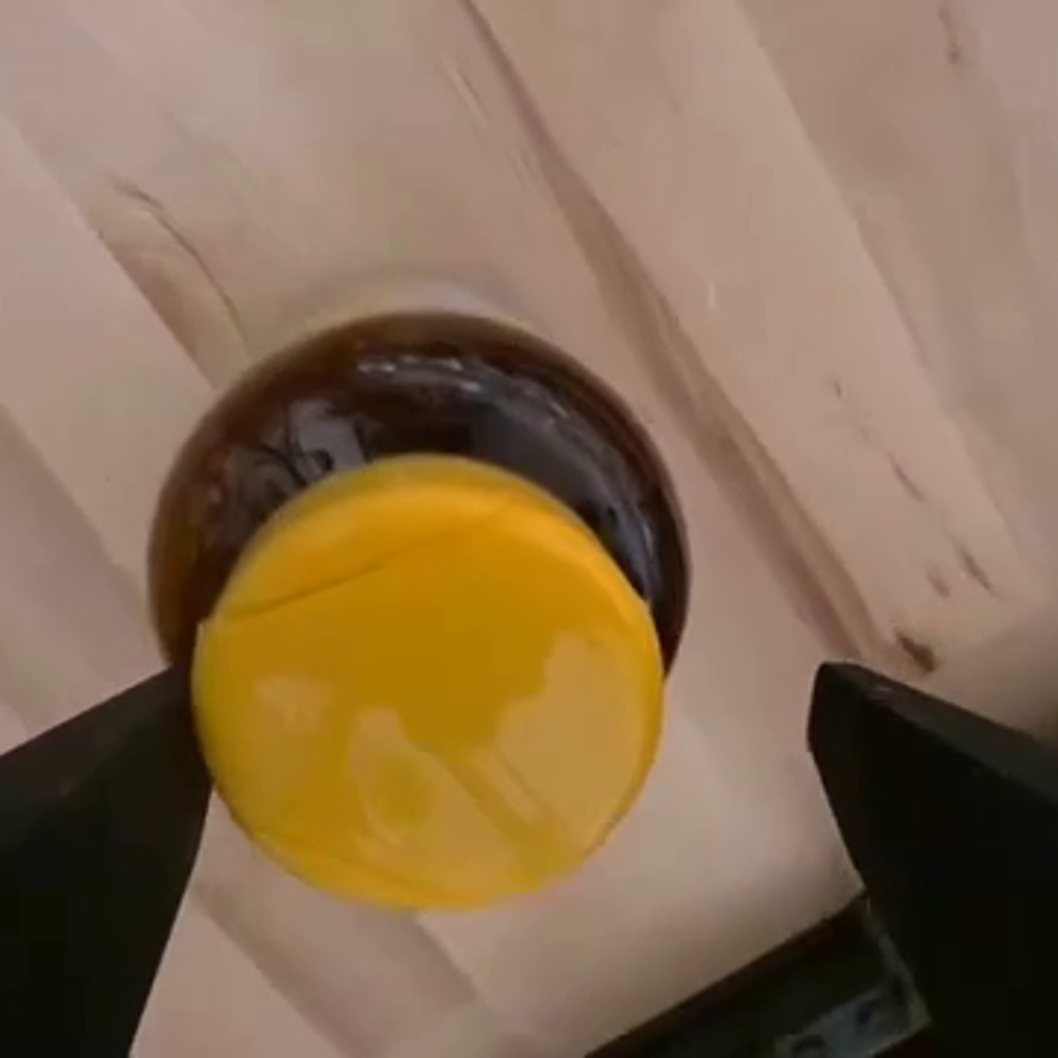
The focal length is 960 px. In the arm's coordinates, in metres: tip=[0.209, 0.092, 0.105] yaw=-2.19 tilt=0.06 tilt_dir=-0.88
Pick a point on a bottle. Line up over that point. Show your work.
Bottle: at (421, 533)
Spot straight below the gripper: (524, 700)
Offset right in the picture ≈ -0.012 m
Offset up in the picture ≈ 0.025 m
Picture right, in the arm's axes = (cos(yaw), sin(yaw)) = (cos(-2.19), sin(-2.19)) = (-0.580, -0.814)
Picture up, in the arm's axes = (-sin(yaw), cos(yaw)) = (0.814, -0.580)
Move = offset right × picture right + offset up × picture up = -0.012 × (-0.580, -0.814) + 0.025 × (0.814, -0.580) = (0.027, -0.005) m
Goal = tip + move = (0.209, 0.092) + (0.027, -0.005) = (0.236, 0.087) m
Distance to move = √(0.027² + (-0.005)²) = 0.027 m
Lined up already (within 0.02 m)? 0.027 ≥ 0.02, so no
